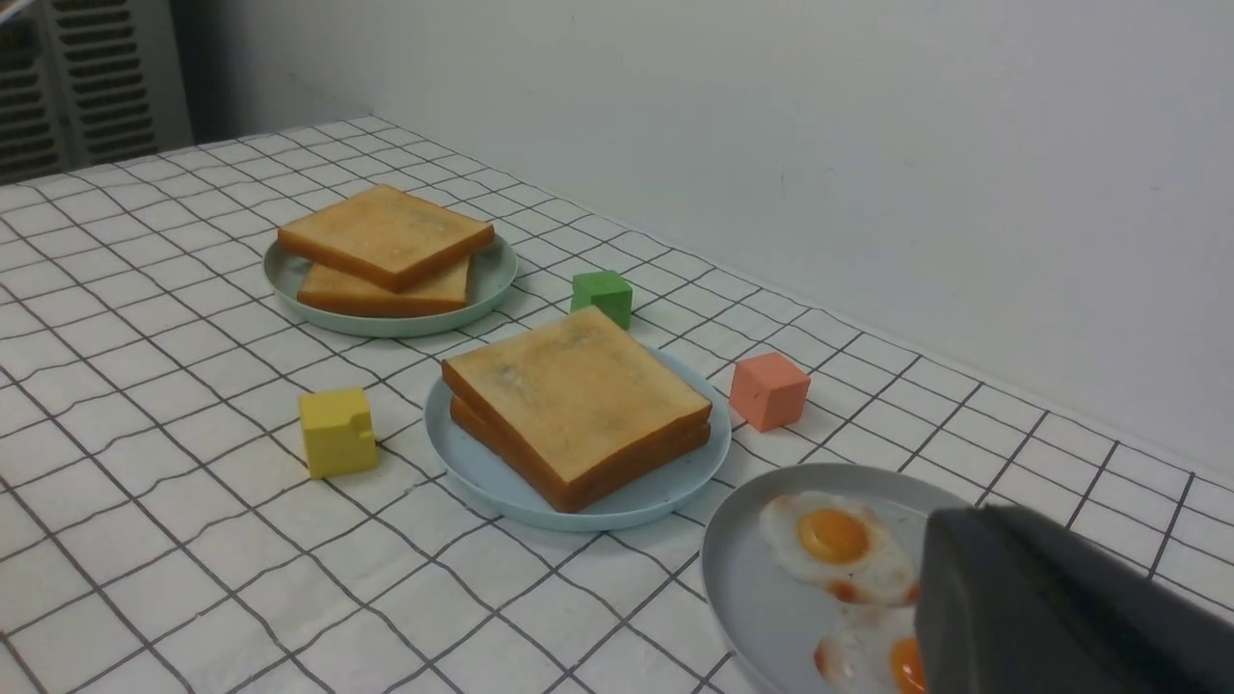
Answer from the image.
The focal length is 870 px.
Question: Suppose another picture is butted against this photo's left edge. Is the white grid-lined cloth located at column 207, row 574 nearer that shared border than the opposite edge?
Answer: Yes

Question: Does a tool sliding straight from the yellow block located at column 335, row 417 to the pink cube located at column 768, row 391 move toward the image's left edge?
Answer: No

